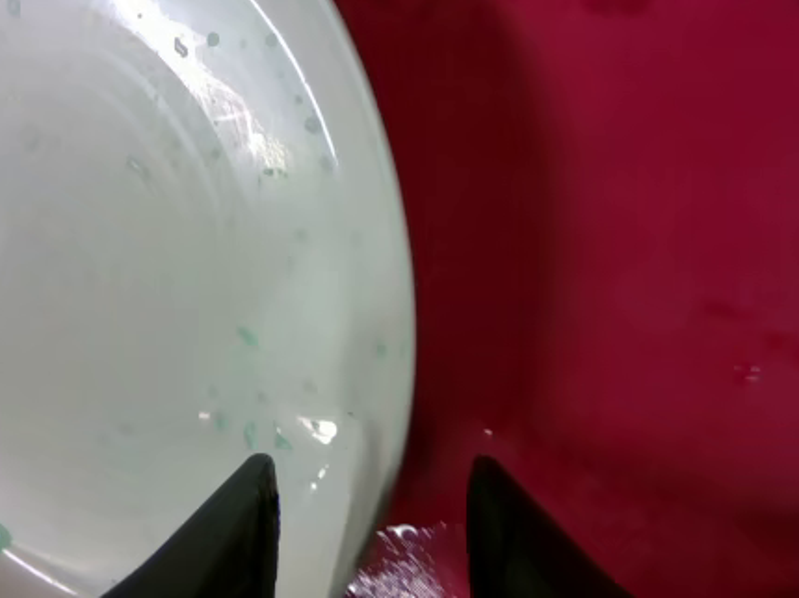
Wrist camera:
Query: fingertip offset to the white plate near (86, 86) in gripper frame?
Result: Left: 5.8 cm; up: 5.3 cm; forward: 5.4 cm.
